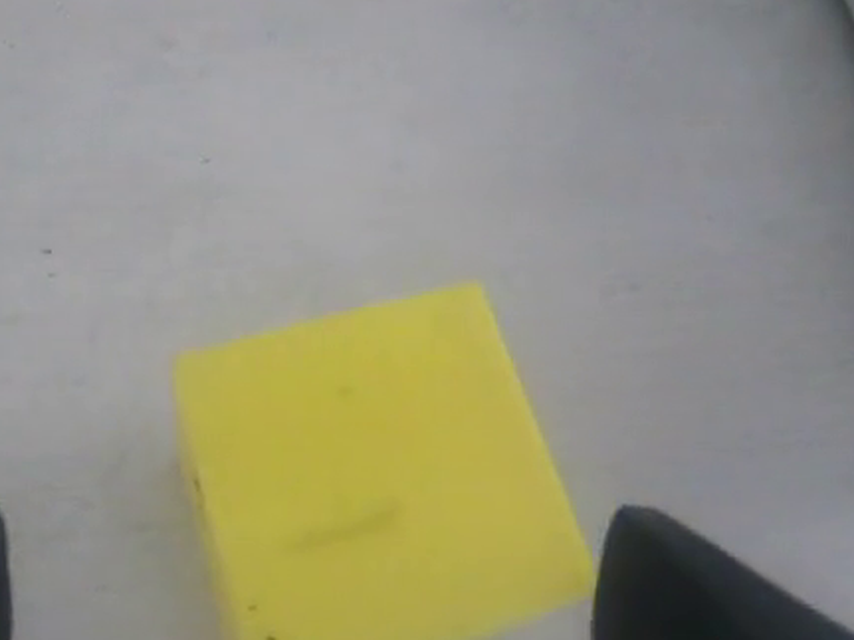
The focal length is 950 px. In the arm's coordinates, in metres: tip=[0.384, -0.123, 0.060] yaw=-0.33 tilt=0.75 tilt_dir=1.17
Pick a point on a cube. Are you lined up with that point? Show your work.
Cube: pixel (387, 518)
Spot straight below the gripper: (284, 616)
Gap right in the image ≈ 0.018 m
Gap up in the image ≈ 0.017 m
Image right, in the arm's axes = (cos(yaw), sin(yaw)) = (cos(-0.33), sin(-0.33)) = (0.946, -0.324)
Image up, in the arm's axes = (-sin(yaw), cos(yaw)) = (0.324, 0.946)
Move = gap right × image right + gap up × image up = 0.018 × (0.946, -0.324) + 0.017 × (0.324, 0.946) = (0.023, 0.010) m
Target = tip + move = (0.384, -0.123) + (0.023, 0.010) = (0.407, -0.113) m
Length of the move = √(0.023² + 0.010²) = 0.025 m
Lined up (within 0.02 m)? 0.025 ≥ 0.02, so no
